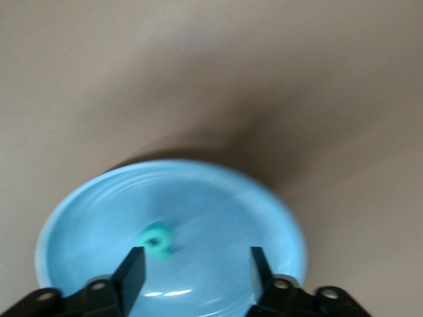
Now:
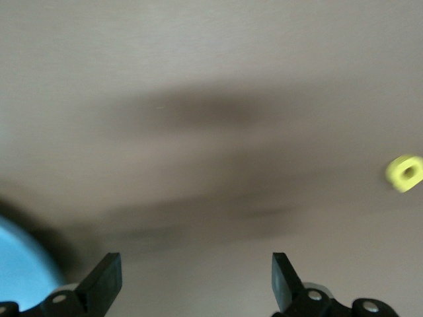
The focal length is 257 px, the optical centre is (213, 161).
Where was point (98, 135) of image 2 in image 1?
[286, 33]
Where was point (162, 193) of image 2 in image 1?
[367, 81]
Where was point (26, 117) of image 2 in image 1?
[204, 44]
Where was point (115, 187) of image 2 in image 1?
[313, 94]
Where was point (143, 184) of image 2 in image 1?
[344, 78]
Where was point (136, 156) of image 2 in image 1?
[332, 44]
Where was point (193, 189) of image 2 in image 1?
[403, 62]
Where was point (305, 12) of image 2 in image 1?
out of view
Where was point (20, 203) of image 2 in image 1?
[215, 150]
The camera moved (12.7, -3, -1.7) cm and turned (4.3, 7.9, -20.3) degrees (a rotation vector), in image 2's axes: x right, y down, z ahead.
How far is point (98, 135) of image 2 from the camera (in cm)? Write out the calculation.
Same point in image 1: (286, 33)
Lens distortion: small
Corrected for the turn = (286, 33) rotated by (-4.3, -7.9, 20.3) degrees = (282, 85)
Parallax in x = 282 - 98 = 184 px
Pixels from centre = 282 - 213 = 69 px
Depth = (focal length × move right - pixels from centre × move ahead) / parallax = (257 × 12.7 - 69 × (-1.7)) / 184 = (3263.9 - (-117.3)) / 184 = 3381.2 / 184 = 18.4 cm
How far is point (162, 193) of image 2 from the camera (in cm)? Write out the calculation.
Same point in image 1: (367, 81)
Lens distortion: small
Corrected for the turn = (367, 81) rotated by (-4.3, -7.9, 20.3) degrees = (334, 153)
Parallax in x = 334 - 162 = 172 px
Pixels from centre = 334 - 213 = 121 px
Depth = (focal length × move right - pixels from centre × move ahead) / parallax = (257 × 12.7 - 121 × (-1.7)) / 172 = (3263.9 - (-205.7)) / 172 = 3469.6 / 172 = 20.2 cm
